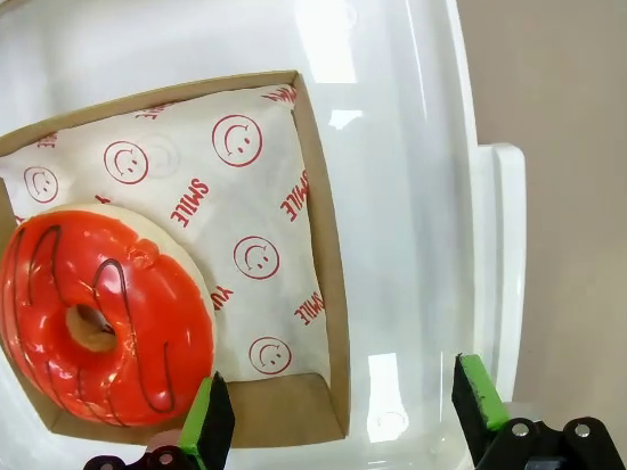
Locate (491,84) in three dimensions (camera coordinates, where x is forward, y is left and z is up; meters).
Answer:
(0.139, -0.067, 0.057)

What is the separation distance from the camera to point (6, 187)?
13.7cm

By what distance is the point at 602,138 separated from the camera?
0.14m

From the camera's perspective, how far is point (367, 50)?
0.432 ft

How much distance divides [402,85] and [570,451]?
0.12 metres

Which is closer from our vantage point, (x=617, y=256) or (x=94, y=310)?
(x=94, y=310)

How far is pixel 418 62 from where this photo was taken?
0.430 feet

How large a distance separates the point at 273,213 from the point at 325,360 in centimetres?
6.6

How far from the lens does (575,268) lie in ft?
0.53

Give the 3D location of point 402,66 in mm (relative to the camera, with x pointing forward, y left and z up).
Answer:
(133, -31, 59)

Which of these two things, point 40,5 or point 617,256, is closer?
point 40,5

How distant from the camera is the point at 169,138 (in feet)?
0.46

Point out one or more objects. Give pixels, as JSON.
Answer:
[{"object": "red donut", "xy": [105, 319]}]

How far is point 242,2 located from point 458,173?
0.10 metres

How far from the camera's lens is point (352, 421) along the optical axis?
0.592 feet

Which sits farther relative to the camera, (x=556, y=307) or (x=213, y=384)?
(x=556, y=307)

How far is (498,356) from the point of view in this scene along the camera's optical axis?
14.3 centimetres

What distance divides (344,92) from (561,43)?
93 mm
